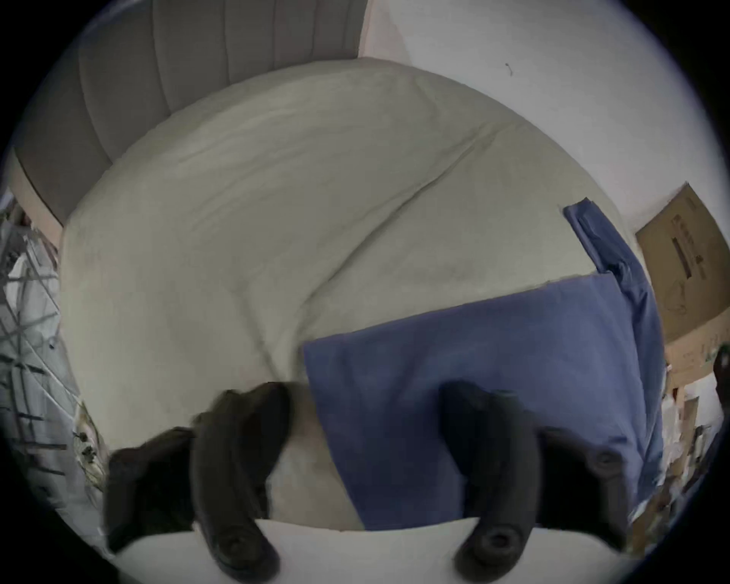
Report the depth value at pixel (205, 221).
around 12.6 centimetres
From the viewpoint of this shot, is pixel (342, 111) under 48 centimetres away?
yes
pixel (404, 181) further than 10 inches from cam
no
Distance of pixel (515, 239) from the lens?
around 16.0 centimetres
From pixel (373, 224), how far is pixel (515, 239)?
around 13.0 centimetres
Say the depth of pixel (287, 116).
around 19.4 centimetres
